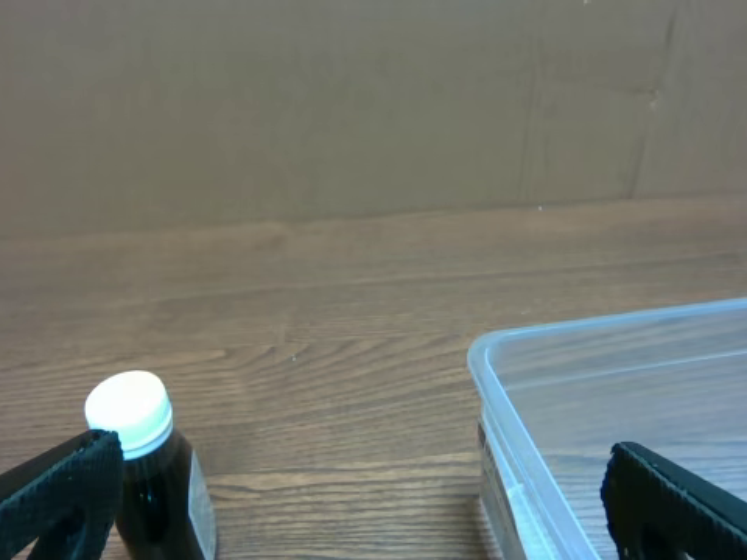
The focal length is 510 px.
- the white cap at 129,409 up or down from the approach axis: down
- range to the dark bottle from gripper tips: 14.7 cm
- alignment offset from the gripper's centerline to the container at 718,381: right: 19.5 cm, down: 9.8 cm
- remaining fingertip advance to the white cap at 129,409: 7.9 cm
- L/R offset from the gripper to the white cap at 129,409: left: 8.7 cm
